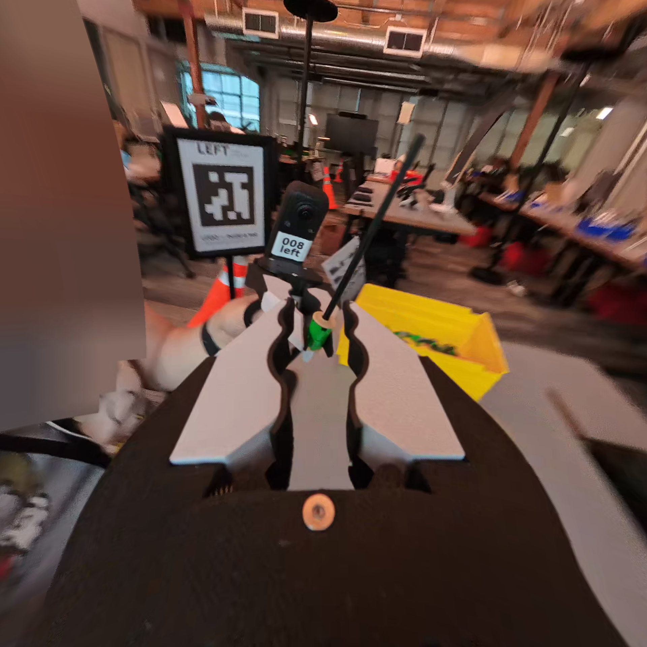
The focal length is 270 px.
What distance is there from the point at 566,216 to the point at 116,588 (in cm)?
414.9

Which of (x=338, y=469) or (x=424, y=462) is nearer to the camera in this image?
(x=424, y=462)

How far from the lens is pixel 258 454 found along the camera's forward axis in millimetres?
69

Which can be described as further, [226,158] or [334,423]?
[226,158]

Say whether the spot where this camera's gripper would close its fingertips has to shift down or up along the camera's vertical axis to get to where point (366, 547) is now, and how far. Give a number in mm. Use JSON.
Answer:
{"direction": "down", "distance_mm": 51}

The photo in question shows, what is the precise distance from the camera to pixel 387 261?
2.032 m

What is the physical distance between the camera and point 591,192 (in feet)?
10.304

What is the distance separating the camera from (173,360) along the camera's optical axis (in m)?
0.416

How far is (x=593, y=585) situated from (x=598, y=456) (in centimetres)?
22.6

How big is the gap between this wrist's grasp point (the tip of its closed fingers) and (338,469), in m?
0.314

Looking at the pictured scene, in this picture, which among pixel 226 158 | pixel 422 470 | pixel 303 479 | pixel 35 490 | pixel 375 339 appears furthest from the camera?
pixel 226 158

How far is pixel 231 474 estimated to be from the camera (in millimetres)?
64

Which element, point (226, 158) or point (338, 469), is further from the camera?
point (226, 158)

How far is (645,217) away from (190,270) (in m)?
3.944

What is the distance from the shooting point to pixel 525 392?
558 millimetres

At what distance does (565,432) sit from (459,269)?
3.230 meters

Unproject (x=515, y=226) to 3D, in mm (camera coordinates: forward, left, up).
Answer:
(3598, -2548, 1280)

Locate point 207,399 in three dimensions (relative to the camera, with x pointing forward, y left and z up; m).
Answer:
(0.078, 0.033, -0.022)

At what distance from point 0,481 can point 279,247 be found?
0.321 metres

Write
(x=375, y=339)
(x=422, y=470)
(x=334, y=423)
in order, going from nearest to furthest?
(x=422, y=470) → (x=375, y=339) → (x=334, y=423)

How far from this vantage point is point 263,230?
820mm

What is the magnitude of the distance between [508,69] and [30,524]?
7354mm

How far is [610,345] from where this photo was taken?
86.76 inches

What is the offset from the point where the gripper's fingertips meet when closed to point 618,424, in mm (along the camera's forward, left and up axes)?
(359, -559, -203)

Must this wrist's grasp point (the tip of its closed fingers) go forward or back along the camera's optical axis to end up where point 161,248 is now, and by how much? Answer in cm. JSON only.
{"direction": "forward", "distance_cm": 221.8}

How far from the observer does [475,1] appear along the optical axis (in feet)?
14.900

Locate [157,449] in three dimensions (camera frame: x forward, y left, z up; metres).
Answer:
(0.065, 0.040, -0.030)
